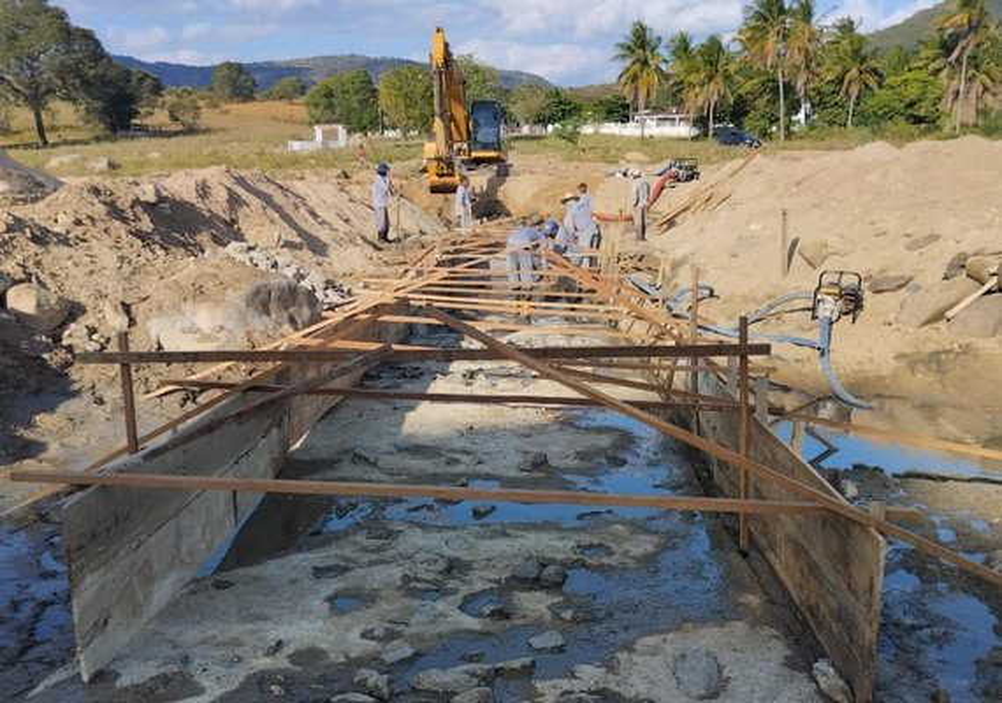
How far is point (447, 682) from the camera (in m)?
4.277
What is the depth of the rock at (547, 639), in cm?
469.9
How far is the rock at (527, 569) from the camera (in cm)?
553.1
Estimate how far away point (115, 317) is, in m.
8.883
